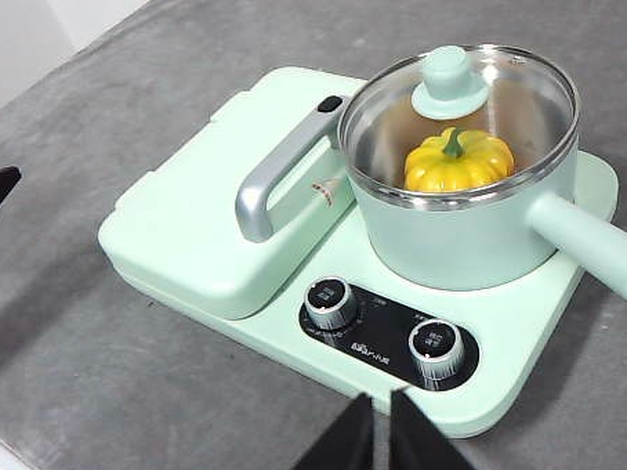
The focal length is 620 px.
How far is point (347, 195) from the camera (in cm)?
49.7
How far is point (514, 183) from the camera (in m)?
0.36
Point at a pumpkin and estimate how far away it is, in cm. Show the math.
Pixel: (460, 162)
Opposite edges: (405, 163), (512, 154)
Apparent size = √((512 - 405)² + (163 - 154)²) = 107 px
Actual size ≈ 7.7 cm
Depth = focal length × actual size / apparent size = 620 × 7.7 / 107 = 44.6 cm
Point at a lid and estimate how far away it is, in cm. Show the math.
Pixel: (457, 105)
Opposite edges: (347, 157), (577, 93)
Apparent size = √((577 - 347)² + (157 - 93)²) = 239 px
Actual size ≈ 15.3 cm
Depth = focal length × actual size / apparent size = 620 × 15.3 / 239 = 39.7 cm
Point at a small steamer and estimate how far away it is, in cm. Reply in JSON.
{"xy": [471, 230], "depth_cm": 38.0}
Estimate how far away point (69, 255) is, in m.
0.63
